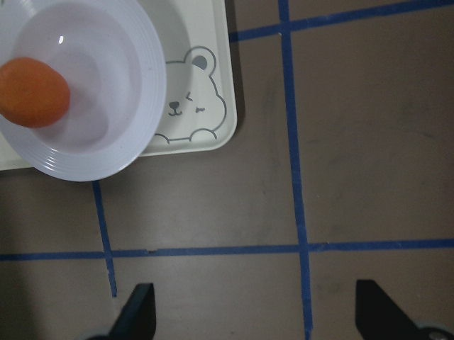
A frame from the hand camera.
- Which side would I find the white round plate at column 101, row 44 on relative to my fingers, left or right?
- left
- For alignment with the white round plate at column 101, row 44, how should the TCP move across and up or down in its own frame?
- 15.5 centimeters left, then 17.5 centimeters up
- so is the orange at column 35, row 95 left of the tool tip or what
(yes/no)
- yes
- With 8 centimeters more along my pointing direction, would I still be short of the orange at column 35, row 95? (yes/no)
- yes
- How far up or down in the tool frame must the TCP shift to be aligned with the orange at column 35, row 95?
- 11.2 centimeters up
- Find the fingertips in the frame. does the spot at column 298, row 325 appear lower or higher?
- lower
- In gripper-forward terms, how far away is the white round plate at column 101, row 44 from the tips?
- ~23.0 centimeters
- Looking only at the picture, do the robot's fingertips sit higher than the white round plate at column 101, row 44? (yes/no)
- no
